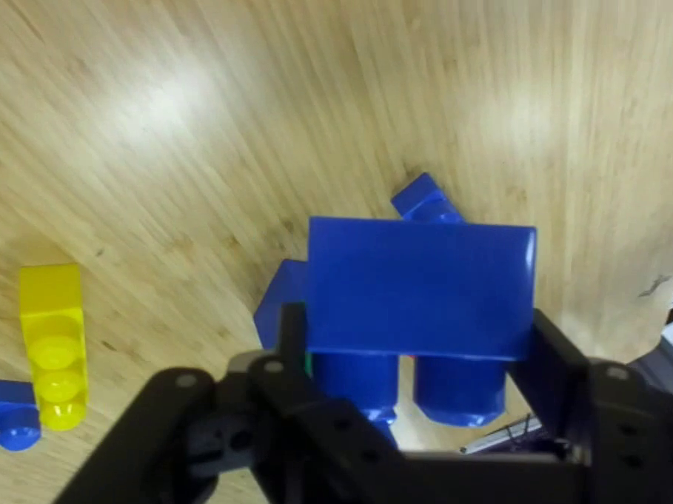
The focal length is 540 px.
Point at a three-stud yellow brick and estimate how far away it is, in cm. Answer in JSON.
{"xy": [52, 298], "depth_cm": 30.6}
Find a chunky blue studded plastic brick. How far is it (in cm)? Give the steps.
Pixel: (420, 286)
Endpoints: (307, 284), (532, 293)
Size in the image = √((532 - 307)² + (293 - 284)²) = 225 px
True size ≈ 6.2 cm
Distance from the camera = focal length · true size / size in the image = 540 · 6.2 / 225 = 14.9 cm
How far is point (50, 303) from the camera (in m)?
0.303
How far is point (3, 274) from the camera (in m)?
0.315
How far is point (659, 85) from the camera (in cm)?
38.9
